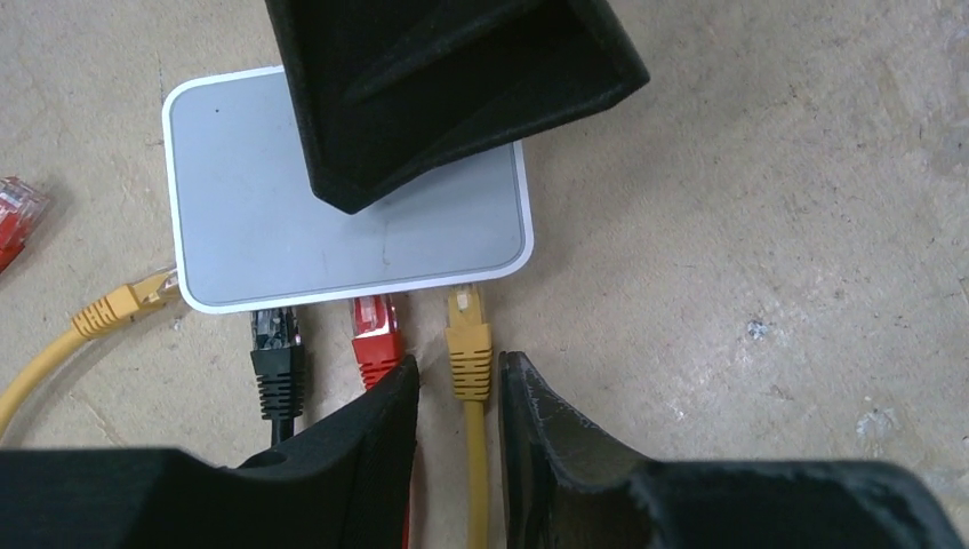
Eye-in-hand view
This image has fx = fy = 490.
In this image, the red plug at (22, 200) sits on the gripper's left.
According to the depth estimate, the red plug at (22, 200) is 0.155 metres from the camera.
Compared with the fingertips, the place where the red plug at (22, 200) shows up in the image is higher.
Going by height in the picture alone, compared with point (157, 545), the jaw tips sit higher.
